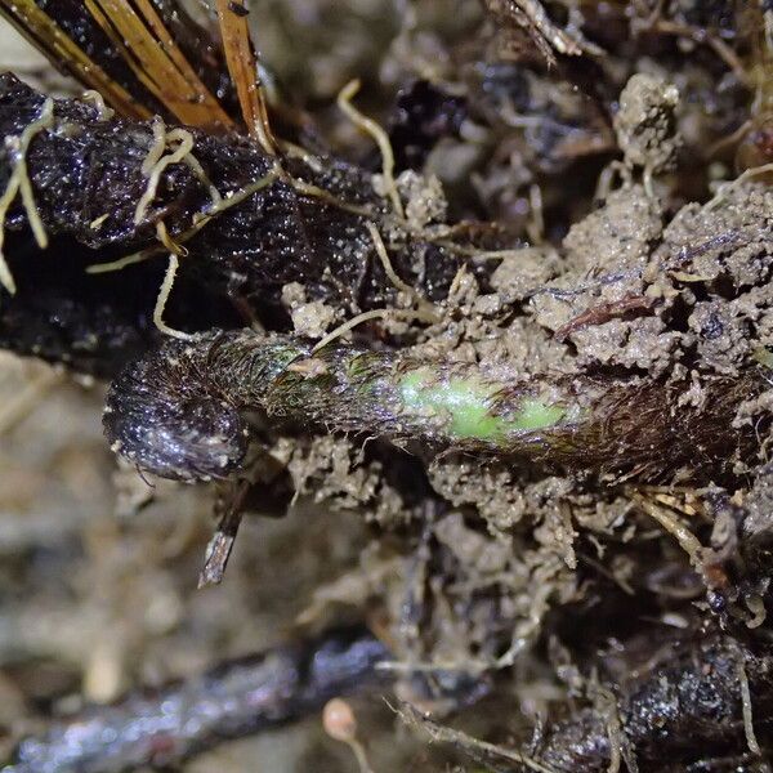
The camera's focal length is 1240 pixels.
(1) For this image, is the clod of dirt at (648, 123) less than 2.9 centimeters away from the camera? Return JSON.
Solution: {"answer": false}
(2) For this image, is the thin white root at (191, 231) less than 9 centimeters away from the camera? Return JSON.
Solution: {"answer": true}
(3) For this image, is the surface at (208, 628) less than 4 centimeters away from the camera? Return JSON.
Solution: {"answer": false}
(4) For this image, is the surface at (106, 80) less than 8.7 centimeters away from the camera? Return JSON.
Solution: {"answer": true}
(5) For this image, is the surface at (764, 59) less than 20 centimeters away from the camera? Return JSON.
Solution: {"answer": true}
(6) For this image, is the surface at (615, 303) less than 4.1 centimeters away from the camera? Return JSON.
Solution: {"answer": false}
